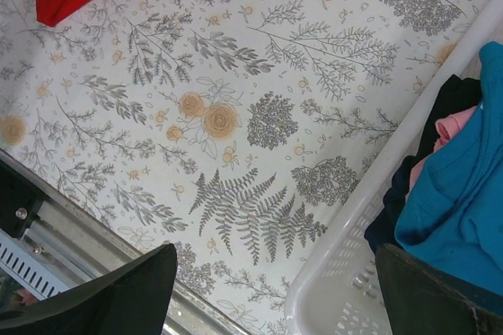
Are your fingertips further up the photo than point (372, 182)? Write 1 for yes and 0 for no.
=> 0
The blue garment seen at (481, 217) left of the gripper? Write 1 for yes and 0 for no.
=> 0
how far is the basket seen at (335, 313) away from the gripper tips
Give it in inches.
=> 7.4 in
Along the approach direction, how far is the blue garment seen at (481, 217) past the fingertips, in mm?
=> 54 mm
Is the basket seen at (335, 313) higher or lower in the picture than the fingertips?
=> lower
